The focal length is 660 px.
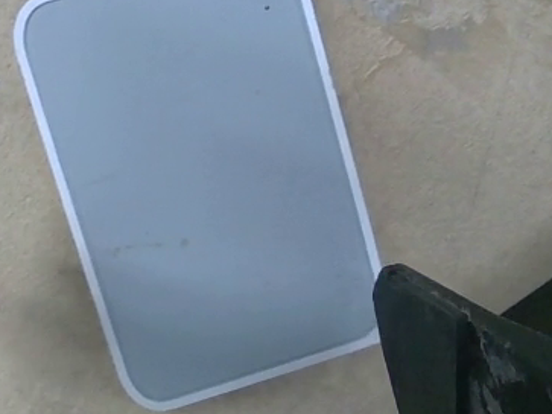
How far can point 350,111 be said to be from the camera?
18.5cm

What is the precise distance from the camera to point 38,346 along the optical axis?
172mm

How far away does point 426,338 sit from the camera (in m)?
0.12

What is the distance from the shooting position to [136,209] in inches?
6.87

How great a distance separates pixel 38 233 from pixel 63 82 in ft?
0.13

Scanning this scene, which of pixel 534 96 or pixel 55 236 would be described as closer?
pixel 55 236

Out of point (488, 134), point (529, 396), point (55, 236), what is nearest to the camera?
point (529, 396)

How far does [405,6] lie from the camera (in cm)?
18.5

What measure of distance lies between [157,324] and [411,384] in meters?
0.08

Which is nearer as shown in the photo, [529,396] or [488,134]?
[529,396]

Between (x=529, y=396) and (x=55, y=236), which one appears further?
(x=55, y=236)

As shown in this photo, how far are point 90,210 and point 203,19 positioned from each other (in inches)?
2.31

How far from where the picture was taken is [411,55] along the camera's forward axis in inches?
7.35

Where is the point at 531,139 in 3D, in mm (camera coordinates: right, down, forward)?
(71, -19, 197)

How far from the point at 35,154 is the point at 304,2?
3.22 inches

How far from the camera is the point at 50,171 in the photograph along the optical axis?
169 millimetres

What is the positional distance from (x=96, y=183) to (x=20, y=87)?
0.104ft

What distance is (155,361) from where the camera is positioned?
7.06 inches

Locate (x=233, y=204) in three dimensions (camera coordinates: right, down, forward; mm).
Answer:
(-12, -1, 180)

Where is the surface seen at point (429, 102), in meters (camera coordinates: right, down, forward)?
(0.042, -0.029, 0.189)

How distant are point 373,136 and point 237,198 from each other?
41mm

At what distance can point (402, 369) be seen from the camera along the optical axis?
136 millimetres

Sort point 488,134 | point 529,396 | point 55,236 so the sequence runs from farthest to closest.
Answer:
point 488,134 → point 55,236 → point 529,396
